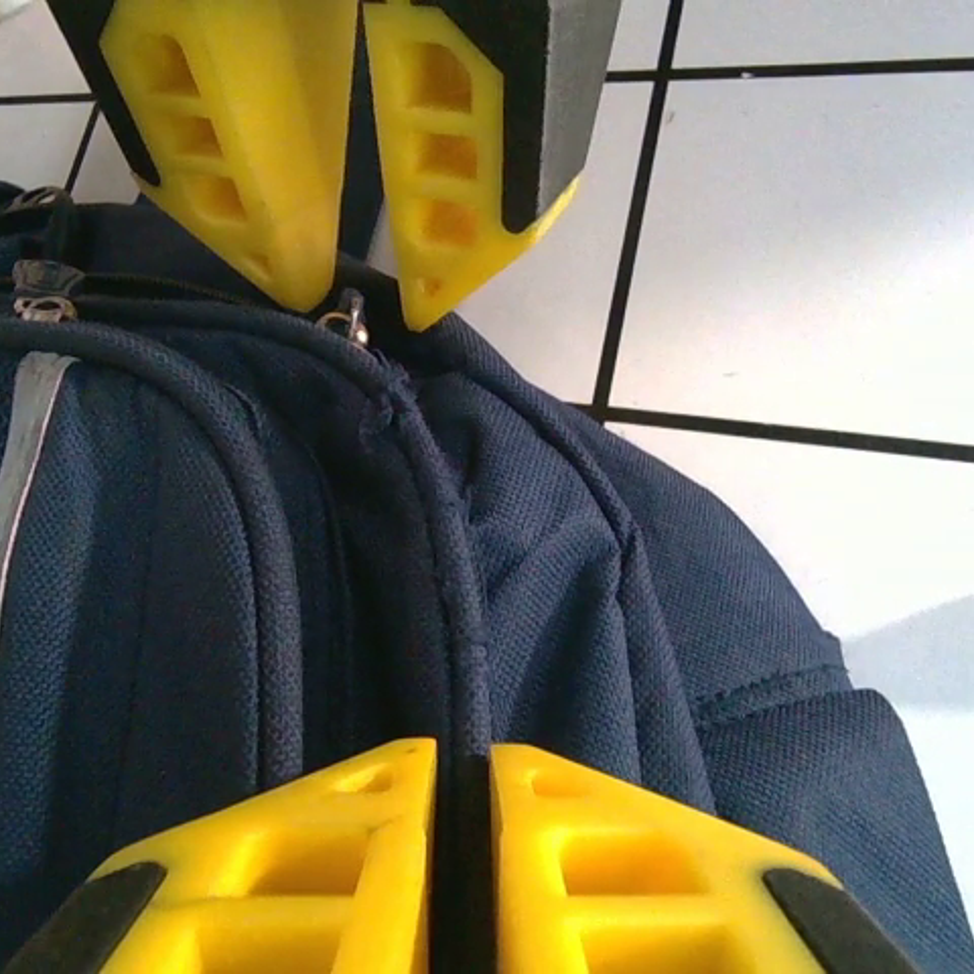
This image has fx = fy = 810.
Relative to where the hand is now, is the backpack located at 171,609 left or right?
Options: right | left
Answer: left
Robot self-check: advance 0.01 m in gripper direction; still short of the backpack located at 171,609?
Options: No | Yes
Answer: Yes
